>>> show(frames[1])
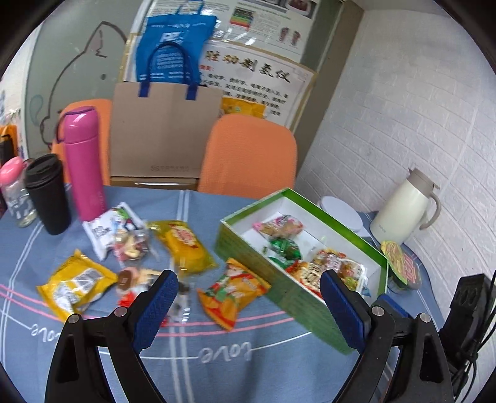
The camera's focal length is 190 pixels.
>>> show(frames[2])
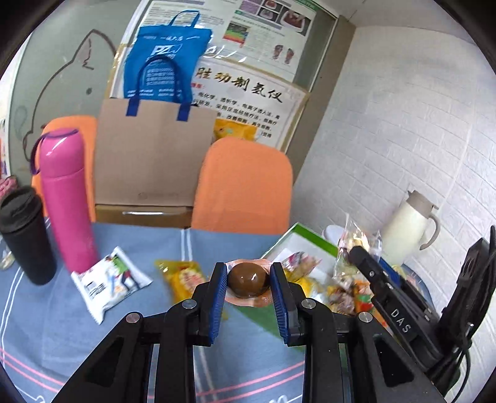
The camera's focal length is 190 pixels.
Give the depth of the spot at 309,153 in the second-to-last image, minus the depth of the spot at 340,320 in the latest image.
37.8 inches

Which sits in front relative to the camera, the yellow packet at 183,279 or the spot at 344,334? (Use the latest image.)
the spot at 344,334

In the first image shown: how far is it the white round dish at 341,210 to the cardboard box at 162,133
about 25.3 inches

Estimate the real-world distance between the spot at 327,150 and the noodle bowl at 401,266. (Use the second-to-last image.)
about 28.6 inches

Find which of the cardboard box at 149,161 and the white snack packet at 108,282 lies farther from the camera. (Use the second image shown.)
the cardboard box

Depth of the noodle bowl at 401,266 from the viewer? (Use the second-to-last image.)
about 13.2 inches

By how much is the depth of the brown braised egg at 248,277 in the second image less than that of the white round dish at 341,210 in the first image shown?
14.0 inches

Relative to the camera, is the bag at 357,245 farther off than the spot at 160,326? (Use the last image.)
yes

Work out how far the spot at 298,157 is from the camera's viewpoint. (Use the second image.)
about 40.0 inches

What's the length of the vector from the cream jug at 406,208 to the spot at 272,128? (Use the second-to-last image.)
about 20.6 inches

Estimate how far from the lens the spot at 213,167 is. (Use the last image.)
about 22.1 inches

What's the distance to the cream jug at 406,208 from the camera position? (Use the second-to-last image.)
about 15.6 inches

